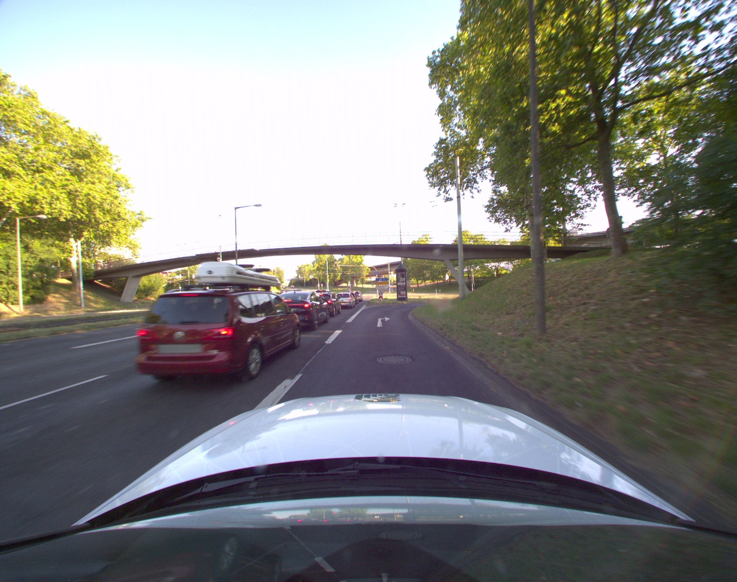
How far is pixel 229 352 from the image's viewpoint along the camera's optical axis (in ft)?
14.3

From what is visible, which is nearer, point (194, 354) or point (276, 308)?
point (194, 354)

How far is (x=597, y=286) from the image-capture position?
26.9ft

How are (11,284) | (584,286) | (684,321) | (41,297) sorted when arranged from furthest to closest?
(41,297) → (11,284) → (584,286) → (684,321)

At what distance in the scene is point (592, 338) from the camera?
222 inches

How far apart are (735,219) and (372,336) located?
25.6 feet

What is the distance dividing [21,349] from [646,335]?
14.5m

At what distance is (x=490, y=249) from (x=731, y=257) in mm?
23509

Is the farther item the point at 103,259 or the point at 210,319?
the point at 103,259

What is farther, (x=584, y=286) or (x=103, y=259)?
(x=103, y=259)

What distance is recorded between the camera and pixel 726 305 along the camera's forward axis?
406 centimetres

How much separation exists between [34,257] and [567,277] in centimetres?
5029

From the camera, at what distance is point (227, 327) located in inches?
175

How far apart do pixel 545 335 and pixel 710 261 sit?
297 centimetres

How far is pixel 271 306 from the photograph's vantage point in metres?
6.12

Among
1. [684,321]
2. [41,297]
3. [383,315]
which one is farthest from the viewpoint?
[41,297]

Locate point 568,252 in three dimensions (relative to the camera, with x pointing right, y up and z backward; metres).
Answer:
(17.62, 3.29, -24.96)

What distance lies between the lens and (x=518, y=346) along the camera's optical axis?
18.5ft

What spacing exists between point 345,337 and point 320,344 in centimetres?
128

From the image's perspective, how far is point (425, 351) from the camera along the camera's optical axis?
6.68m

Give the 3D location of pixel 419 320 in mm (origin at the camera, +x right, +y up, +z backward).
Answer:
(2075, -1393, -12378)

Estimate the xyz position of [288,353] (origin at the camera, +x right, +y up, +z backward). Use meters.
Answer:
(-2.01, -1.50, -6.50)

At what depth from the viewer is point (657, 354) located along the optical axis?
430 cm
